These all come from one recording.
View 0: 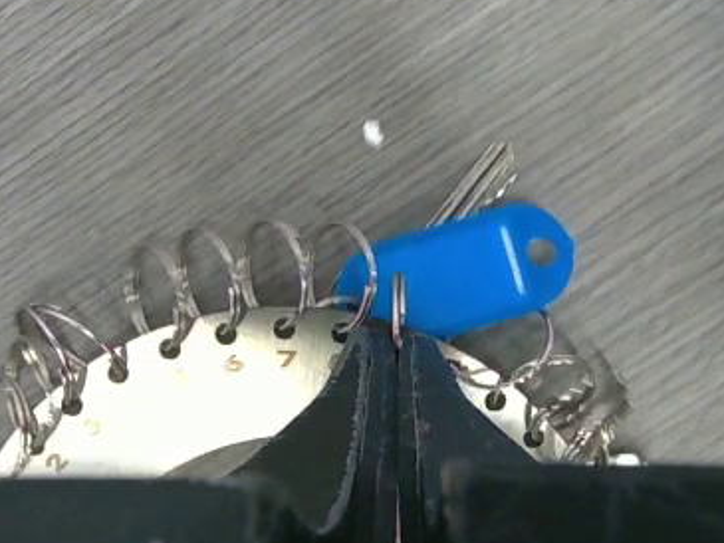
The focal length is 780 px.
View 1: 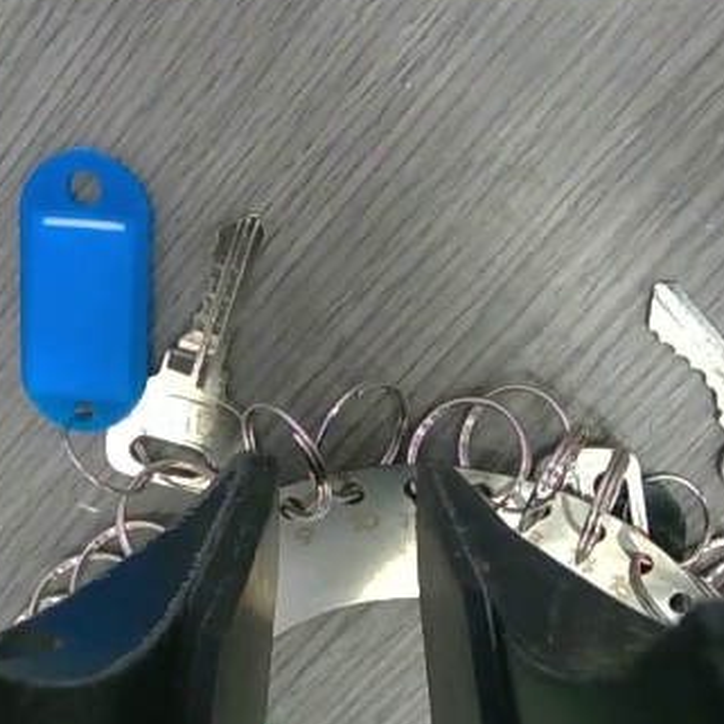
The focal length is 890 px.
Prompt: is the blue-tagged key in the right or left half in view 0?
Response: right

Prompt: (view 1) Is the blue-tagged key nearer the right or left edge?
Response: left

